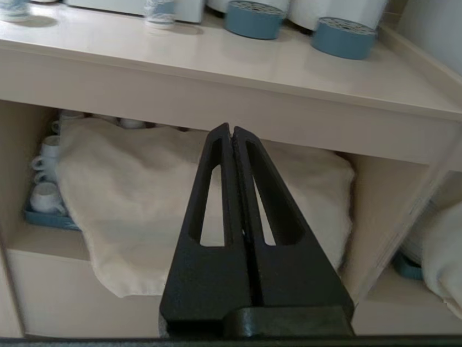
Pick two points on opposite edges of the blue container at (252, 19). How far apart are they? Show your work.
Physical size: about 11.4 cm
Edges: (226, 13), (280, 26)
Size in pixels = sqrt((280 - 226)^2 + (26 - 13)^2) = 56 px
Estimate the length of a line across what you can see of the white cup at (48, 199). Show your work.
Physical size: about 7.2 cm
Edges: (47, 213), (51, 183)
Size in pixels = sqrt((51 - 47)^2 + (213 - 183)^2) = 30 px
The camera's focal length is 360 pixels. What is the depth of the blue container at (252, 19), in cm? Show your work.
Depth = focal length * physical size / size in pixels = 360 * 11.4 / 56 = 73.3 cm
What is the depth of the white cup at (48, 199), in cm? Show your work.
Depth = focal length * physical size / size in pixels = 360 * 7.2 / 30 = 86.4 cm
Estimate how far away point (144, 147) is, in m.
0.865
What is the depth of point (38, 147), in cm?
89.4
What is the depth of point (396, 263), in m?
0.928
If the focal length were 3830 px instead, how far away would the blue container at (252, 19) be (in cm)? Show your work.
Depth = focal length * physical size / size in pixels = 3830 * 11.4 / 56 = 779.7 cm
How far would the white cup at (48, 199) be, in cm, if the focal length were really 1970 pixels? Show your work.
Depth = focal length * physical size / size in pixels = 1970 * 7.2 / 30 = 472.8 cm
